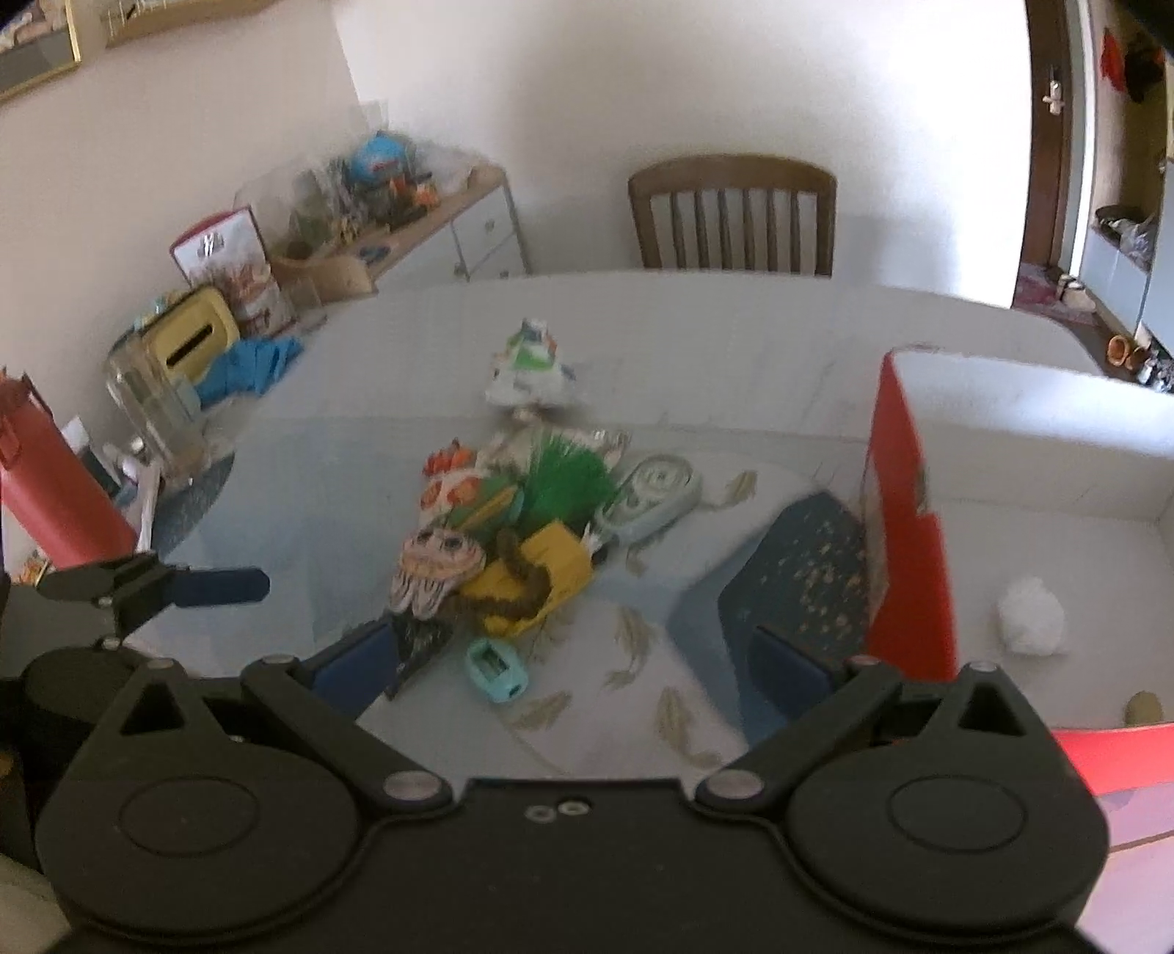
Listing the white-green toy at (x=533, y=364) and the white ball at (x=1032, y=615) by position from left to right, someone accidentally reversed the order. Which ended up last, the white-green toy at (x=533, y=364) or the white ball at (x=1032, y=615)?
The white-green toy.
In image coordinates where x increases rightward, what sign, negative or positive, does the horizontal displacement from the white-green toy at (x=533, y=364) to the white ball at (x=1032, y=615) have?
Positive.
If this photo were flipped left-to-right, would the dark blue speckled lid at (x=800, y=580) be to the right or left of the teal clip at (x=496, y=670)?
Left.
